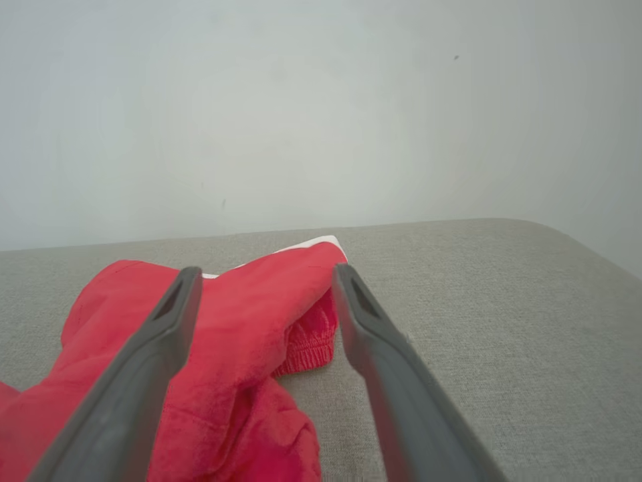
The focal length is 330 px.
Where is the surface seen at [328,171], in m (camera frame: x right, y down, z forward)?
(0.013, -0.118, 0.569)

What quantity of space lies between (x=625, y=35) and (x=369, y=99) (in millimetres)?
373

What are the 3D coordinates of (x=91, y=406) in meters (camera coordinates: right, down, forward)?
(-0.044, 0.032, 0.055)

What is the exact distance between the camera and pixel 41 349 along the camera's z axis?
0.231 m

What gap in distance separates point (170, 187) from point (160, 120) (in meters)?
0.111

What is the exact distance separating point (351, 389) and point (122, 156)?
1.786 ft

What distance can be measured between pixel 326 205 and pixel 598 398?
44.8 cm

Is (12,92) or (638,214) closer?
(12,92)

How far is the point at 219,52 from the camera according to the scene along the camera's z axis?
1.610 ft

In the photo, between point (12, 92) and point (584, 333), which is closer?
point (584, 333)

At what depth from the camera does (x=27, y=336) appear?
0.244m

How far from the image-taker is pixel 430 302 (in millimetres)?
289

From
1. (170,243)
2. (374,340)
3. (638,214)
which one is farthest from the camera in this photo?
(638,214)

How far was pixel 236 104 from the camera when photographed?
519 millimetres

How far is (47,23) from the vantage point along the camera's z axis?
453mm

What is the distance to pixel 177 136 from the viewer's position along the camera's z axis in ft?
1.739

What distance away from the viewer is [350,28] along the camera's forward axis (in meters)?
0.494

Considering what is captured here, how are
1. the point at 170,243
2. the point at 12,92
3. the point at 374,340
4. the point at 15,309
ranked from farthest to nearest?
the point at 12,92 → the point at 170,243 → the point at 15,309 → the point at 374,340

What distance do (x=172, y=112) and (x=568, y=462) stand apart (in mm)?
598

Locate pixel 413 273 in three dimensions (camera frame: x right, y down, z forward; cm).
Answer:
(9.0, 3.2, 33.1)

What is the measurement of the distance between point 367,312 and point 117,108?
23.09 inches

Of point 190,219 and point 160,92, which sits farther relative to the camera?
point 190,219

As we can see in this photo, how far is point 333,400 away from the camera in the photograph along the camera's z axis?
0.200 m
